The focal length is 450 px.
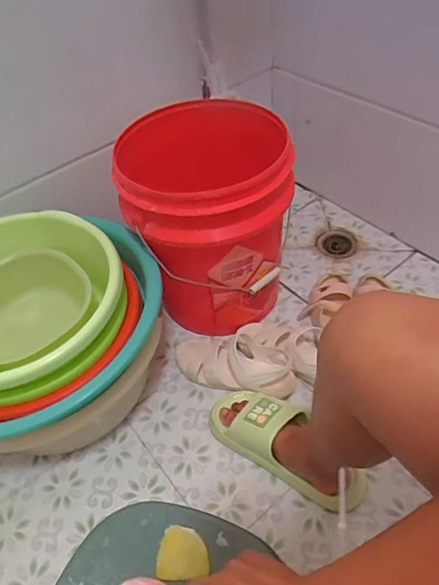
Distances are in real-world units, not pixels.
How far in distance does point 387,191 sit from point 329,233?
19.1 cm

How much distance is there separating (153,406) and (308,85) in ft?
2.875

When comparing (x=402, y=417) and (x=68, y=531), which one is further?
(x=68, y=531)

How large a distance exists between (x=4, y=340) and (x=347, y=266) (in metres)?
0.785

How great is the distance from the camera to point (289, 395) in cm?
85.1

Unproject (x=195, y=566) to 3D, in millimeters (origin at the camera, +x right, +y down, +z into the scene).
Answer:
(-23, 266, 440)

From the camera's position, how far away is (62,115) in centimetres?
146.4

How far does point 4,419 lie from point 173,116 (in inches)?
23.83

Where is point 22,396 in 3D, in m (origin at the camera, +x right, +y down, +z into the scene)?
(-0.304, 0.159, 0.697)

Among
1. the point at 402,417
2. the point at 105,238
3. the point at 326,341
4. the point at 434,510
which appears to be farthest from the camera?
the point at 105,238

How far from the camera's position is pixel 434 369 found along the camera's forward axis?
0.327 meters

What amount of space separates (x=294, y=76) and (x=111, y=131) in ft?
2.107

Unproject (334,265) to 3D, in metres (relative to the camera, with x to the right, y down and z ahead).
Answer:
(0.281, -0.066, 1.110)

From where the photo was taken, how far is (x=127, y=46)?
3.946 feet

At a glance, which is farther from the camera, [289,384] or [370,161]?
[370,161]

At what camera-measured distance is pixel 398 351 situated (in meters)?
0.334

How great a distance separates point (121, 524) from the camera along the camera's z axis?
0.466 metres

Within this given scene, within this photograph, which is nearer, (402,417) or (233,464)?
(402,417)

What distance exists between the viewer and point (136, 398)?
903mm

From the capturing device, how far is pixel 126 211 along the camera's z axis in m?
0.799

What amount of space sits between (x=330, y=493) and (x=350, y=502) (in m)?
0.039

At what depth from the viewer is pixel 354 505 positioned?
2.361 ft

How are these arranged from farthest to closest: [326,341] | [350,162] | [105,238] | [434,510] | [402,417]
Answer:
[350,162], [105,238], [326,341], [402,417], [434,510]
